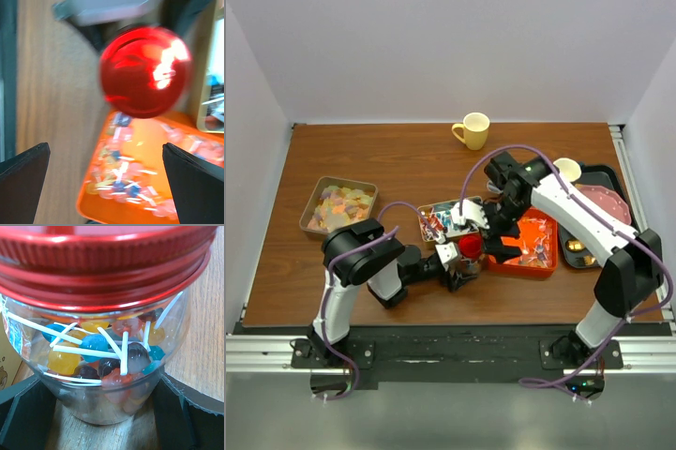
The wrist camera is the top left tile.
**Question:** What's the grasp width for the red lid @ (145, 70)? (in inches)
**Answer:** Close to 2 in.

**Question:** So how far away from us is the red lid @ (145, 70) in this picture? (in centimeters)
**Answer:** 13 cm or so.

